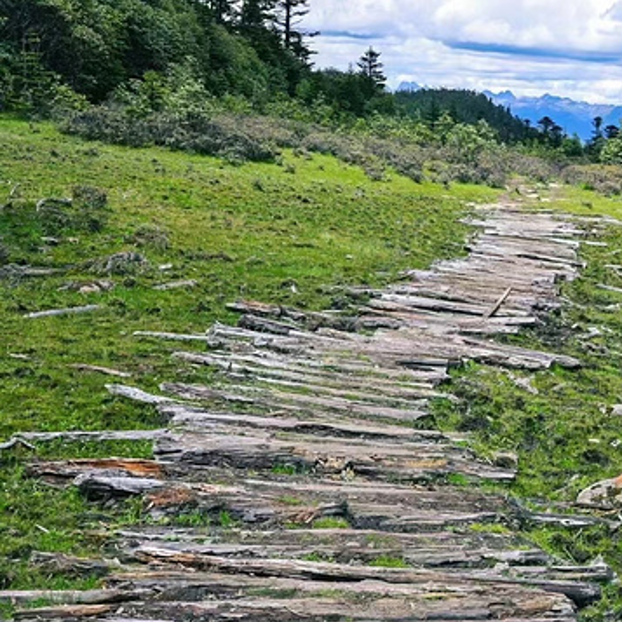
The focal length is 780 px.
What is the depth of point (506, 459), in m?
10.633
